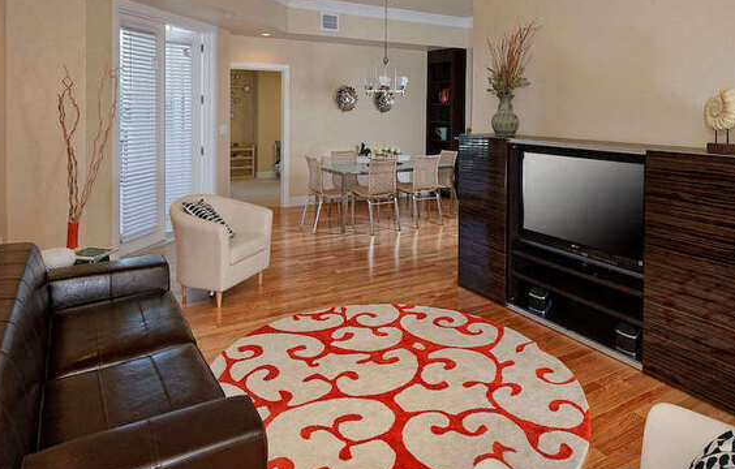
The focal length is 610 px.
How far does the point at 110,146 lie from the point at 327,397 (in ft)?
12.3

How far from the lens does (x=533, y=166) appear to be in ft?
13.8

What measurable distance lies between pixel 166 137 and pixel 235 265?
2.83 meters

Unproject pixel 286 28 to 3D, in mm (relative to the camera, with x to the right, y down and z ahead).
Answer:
(-1066, -2701, 7995)

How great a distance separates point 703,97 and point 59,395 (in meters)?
3.48

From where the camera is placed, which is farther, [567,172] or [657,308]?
[567,172]

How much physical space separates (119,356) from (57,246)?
11.0 feet

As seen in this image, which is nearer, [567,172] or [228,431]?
[228,431]

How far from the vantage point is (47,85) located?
514 centimetres

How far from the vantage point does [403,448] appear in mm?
2602

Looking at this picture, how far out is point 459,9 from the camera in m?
8.88

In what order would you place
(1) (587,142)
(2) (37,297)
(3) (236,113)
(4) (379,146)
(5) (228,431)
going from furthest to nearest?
(3) (236,113) → (4) (379,146) → (1) (587,142) → (2) (37,297) → (5) (228,431)

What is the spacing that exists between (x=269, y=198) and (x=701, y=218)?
26.1 ft

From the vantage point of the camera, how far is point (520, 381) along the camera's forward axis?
3311 mm

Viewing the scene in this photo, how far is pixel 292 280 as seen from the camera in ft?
17.4

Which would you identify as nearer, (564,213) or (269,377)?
(269,377)

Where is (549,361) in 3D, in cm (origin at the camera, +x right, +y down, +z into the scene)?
(108, 75, 359)

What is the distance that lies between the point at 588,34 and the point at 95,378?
3603 millimetres

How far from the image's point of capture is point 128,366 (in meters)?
2.33

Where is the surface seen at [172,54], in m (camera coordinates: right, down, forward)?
(-2.15, -1.99, 6.73)

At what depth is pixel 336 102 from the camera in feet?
31.4

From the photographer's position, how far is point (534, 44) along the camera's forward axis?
4.48 meters

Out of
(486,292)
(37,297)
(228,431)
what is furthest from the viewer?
(486,292)
